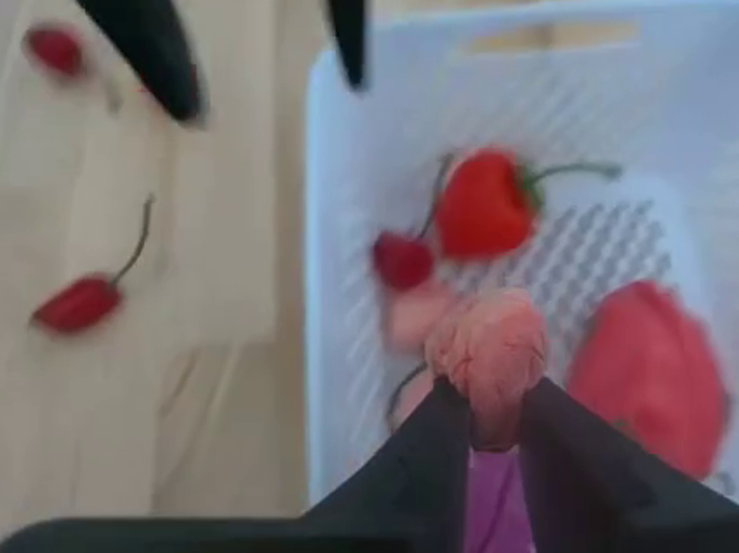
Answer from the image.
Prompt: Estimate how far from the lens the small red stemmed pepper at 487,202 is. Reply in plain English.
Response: It's about 20.4 centimetres away.

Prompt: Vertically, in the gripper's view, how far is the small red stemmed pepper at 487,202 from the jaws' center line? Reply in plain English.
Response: 1.6 centimetres up in the tool frame.

